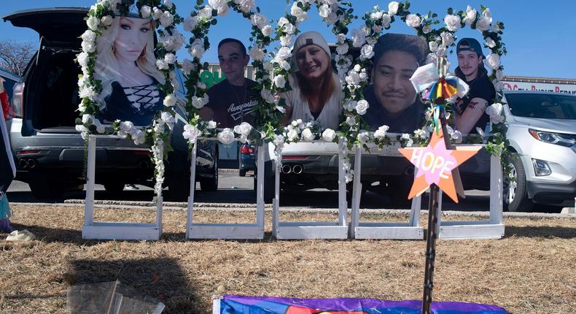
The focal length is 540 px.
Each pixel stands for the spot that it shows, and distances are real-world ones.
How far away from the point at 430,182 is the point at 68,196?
7.40 meters

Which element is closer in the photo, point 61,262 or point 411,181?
point 61,262

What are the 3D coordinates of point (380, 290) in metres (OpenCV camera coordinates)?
(0.59, 0.86, 3.47)

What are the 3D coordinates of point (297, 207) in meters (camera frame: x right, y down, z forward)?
(0.14, 0.69, 7.41)

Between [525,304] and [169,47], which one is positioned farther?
[169,47]

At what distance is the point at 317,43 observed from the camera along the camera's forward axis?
16.6 feet

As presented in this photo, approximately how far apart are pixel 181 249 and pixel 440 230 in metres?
2.48

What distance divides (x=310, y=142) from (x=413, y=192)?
2.47m

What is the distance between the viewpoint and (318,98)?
513 cm

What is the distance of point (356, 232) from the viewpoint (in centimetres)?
511

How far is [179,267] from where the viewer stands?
3.88 metres

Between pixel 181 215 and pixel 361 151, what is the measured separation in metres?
2.20

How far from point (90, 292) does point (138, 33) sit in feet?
8.88

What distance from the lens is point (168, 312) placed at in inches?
118

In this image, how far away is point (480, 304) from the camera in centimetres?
319

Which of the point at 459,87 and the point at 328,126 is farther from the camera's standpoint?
the point at 328,126

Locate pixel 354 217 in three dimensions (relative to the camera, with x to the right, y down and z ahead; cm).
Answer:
(64, 58, 517)

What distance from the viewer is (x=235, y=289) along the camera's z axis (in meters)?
3.43

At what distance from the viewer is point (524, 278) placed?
12.5ft

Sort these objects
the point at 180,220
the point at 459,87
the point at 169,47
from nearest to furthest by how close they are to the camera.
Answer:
the point at 459,87 < the point at 169,47 < the point at 180,220

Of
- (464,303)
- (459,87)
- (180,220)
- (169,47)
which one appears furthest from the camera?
(180,220)

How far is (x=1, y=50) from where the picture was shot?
95.6ft

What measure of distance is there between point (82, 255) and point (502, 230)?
3863 millimetres
